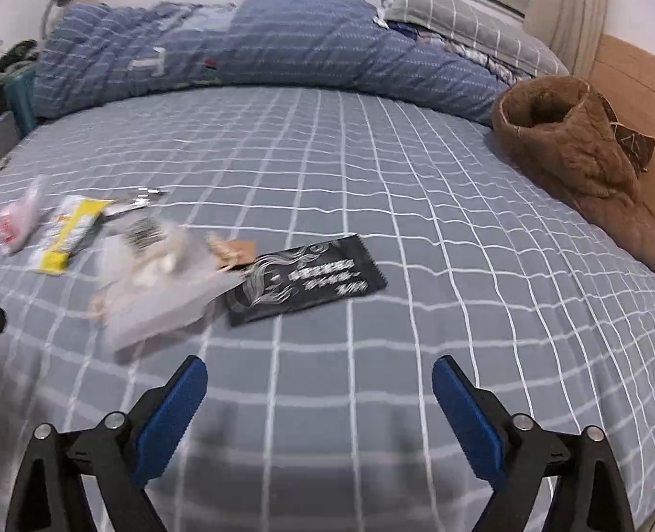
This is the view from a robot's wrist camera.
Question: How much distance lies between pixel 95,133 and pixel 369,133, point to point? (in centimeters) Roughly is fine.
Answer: Roughly 60 cm.

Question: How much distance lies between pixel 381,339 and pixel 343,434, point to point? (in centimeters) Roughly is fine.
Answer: Roughly 7 cm.

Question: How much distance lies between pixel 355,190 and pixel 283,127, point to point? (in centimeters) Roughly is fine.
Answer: Roughly 23 cm.

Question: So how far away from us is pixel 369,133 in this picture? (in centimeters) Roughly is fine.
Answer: It's 48 cm away.

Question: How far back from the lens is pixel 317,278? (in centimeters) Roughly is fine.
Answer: Looks like 22 cm.

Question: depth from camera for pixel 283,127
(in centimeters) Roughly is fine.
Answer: The depth is 46 cm.

